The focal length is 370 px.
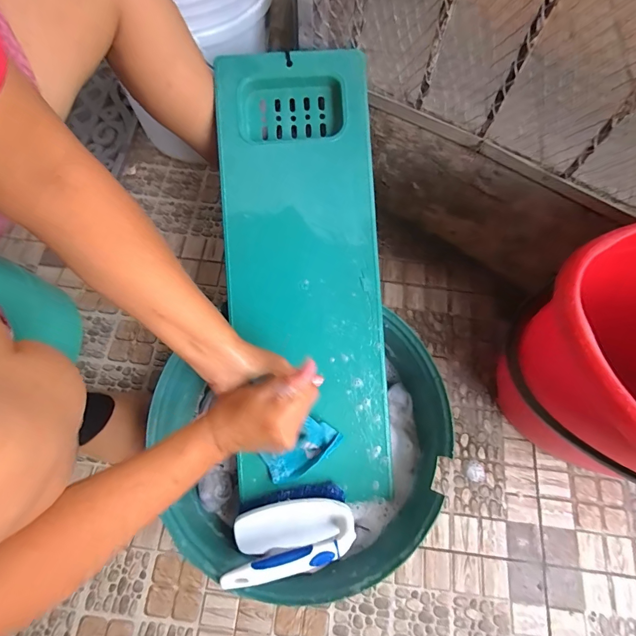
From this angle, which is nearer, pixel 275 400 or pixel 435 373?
pixel 275 400

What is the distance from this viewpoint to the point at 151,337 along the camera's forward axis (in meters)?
0.604

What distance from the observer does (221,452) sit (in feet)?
1.082

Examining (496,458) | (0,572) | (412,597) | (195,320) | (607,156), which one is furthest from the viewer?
(496,458)

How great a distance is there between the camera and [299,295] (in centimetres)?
47.5

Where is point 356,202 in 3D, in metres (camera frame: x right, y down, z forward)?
(0.049, -0.150, 0.480)

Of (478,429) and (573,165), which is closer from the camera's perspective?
(573,165)

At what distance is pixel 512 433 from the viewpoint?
0.560m

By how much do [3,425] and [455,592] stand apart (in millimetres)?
557

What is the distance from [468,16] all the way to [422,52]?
0.184ft

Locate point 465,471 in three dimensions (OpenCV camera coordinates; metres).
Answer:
(0.216, 0.224, 0.543)

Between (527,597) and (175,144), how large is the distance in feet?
3.106

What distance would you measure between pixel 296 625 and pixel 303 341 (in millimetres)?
365

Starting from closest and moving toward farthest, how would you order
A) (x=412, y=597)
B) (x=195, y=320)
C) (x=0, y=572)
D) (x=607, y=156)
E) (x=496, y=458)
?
(x=0, y=572) < (x=195, y=320) < (x=607, y=156) < (x=412, y=597) < (x=496, y=458)

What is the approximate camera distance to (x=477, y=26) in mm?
412

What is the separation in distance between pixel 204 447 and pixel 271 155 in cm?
36.7

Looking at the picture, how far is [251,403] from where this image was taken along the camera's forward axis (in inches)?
12.42

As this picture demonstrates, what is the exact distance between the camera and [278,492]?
45.9cm

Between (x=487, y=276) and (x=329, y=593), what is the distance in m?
0.525

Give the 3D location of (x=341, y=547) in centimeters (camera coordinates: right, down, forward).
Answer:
(2.6, 25.0, 40.0)

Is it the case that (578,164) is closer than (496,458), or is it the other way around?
(578,164)

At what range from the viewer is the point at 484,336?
609mm

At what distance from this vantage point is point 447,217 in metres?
0.624
